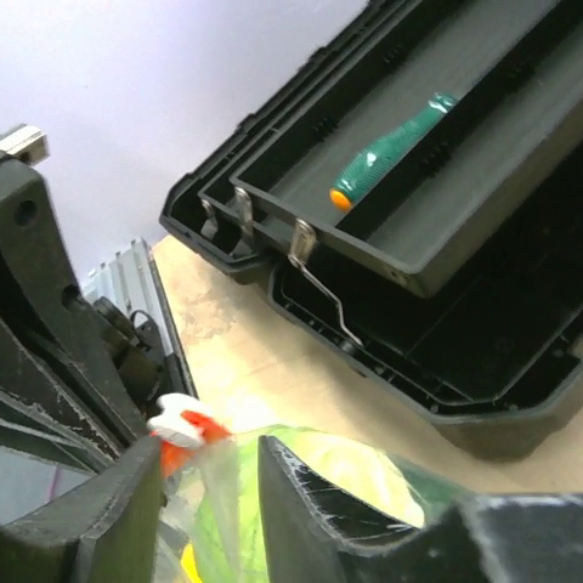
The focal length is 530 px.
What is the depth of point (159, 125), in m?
0.703
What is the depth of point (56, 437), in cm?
17.9
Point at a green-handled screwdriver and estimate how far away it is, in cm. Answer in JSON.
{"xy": [363, 173], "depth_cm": 27.8}
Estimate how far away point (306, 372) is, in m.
0.476
